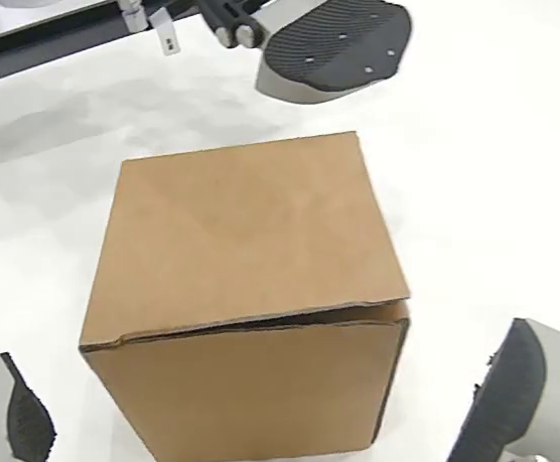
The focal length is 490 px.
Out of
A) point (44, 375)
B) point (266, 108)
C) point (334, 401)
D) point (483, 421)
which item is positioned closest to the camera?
point (483, 421)

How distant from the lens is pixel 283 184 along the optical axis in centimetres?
15.3

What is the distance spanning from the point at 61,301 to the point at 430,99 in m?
0.26

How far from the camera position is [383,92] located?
34.1 cm

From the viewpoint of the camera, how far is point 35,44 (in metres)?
0.83

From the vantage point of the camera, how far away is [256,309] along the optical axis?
11.9cm

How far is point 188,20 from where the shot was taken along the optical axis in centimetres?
42.5

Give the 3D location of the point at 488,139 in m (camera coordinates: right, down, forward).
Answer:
(0.125, -0.053, 0.300)

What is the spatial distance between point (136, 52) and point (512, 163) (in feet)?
0.95

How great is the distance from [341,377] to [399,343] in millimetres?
21

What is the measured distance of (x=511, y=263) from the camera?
0.23 m

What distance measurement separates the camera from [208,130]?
0.32 metres

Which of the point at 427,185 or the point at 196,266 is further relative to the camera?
the point at 427,185

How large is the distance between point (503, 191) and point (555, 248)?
0.146ft

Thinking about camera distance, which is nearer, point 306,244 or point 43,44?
point 306,244

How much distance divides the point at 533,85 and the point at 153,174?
28.7 cm

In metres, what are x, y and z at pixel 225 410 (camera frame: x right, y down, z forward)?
(-0.018, 0.057, 0.146)

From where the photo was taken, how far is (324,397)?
14.6 centimetres

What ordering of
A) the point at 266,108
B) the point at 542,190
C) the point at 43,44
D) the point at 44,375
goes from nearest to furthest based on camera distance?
the point at 44,375 → the point at 542,190 → the point at 266,108 → the point at 43,44

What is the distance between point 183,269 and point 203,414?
0.05 meters

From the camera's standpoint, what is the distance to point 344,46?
0.18 meters

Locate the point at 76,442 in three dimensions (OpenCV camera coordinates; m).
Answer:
(-0.083, 0.086, 0.185)
